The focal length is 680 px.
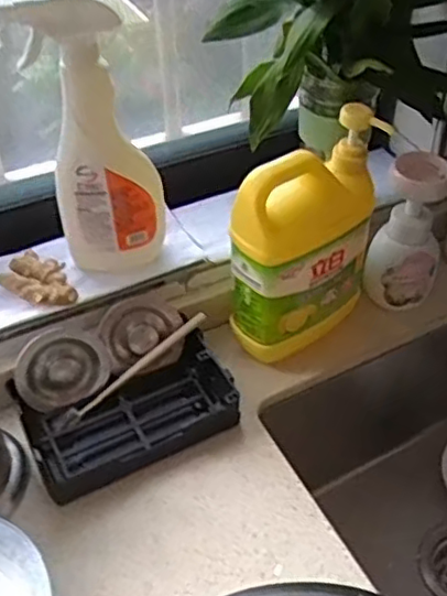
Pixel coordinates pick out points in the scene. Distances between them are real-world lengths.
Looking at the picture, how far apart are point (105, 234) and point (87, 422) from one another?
17.8 cm

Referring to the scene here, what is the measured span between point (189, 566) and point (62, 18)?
1.472 feet

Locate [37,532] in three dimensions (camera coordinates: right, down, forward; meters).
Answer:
(-0.150, 0.192, 0.576)

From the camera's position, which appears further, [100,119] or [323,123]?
[323,123]

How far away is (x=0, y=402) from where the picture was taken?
2.138 ft

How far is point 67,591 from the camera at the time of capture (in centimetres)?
54.7

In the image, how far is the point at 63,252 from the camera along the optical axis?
71.3 centimetres

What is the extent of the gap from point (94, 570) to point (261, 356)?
253 mm

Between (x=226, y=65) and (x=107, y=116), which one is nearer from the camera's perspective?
(x=107, y=116)

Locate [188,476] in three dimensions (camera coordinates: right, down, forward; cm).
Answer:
(-3.1, 16.3, 62.8)

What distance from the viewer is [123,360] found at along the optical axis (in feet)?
2.242

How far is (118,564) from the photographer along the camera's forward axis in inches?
22.29

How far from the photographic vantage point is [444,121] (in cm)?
69.5

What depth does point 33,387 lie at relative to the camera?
0.651 meters

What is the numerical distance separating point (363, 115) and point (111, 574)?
439 millimetres

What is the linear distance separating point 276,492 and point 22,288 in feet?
0.999

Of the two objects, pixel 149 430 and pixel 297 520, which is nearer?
pixel 297 520

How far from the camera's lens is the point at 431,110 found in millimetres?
685

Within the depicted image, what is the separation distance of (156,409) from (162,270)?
0.463 feet

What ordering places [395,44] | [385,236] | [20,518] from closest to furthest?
[20,518] < [395,44] < [385,236]

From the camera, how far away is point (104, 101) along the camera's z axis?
0.596m

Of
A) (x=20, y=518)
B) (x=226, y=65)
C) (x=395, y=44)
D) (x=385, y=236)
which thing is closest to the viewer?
(x=20, y=518)

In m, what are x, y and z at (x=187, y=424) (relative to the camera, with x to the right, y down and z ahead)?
(-0.033, 0.122, 0.661)
